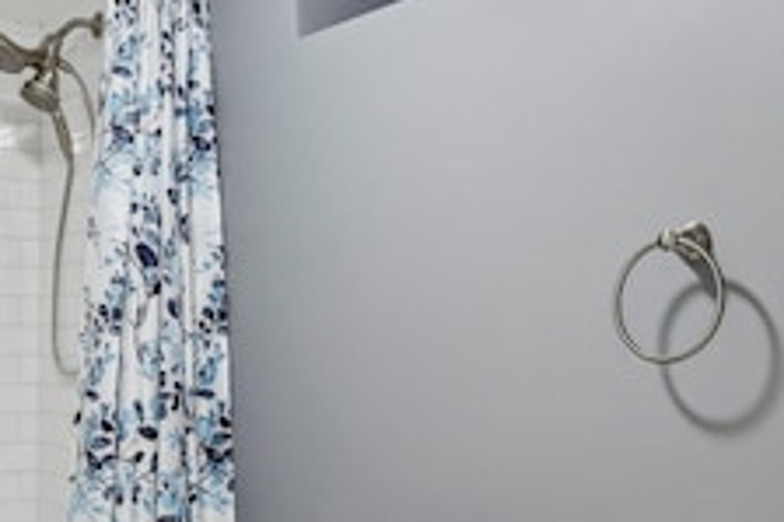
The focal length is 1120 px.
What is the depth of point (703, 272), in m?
1.47
